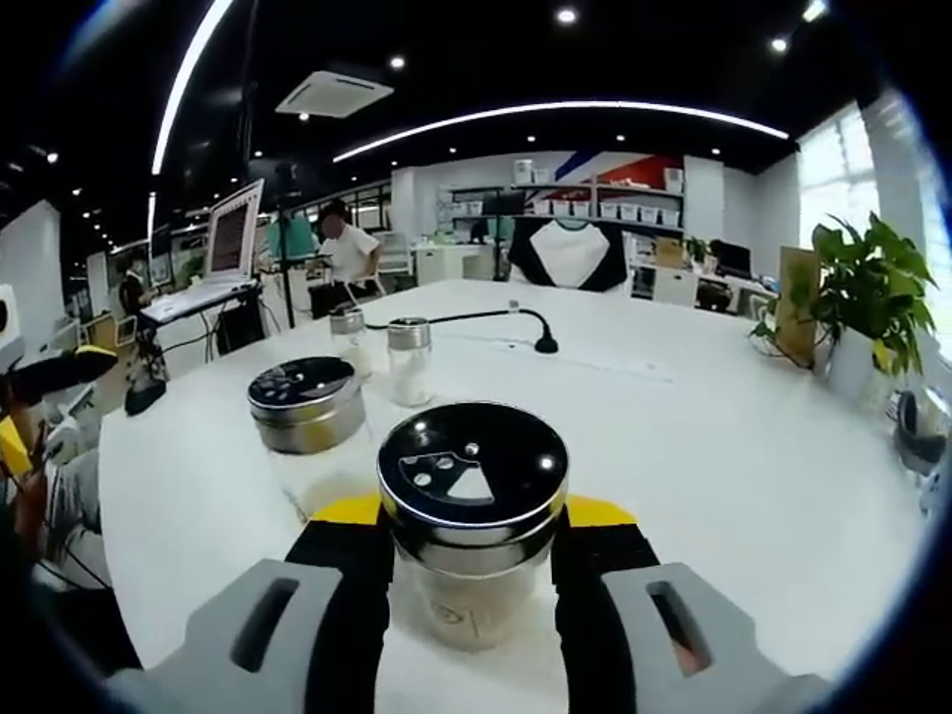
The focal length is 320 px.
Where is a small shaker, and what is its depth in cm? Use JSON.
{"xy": [408, 333], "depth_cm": 30.3}
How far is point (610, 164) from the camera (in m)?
4.03
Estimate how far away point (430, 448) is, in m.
0.09
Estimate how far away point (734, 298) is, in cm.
262.2
